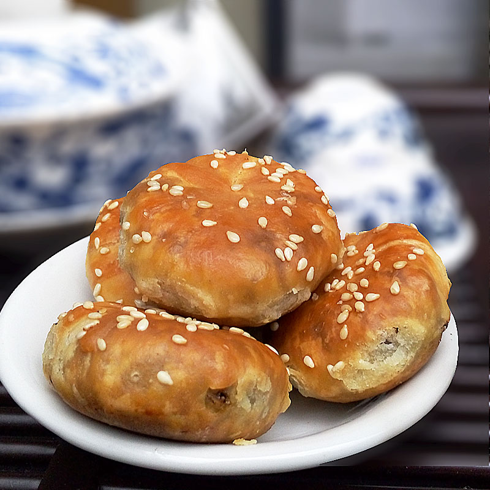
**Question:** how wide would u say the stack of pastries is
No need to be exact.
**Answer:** 103 mm

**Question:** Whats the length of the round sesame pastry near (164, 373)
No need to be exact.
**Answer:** 60 mm

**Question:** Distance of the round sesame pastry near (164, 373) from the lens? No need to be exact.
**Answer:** 246 mm

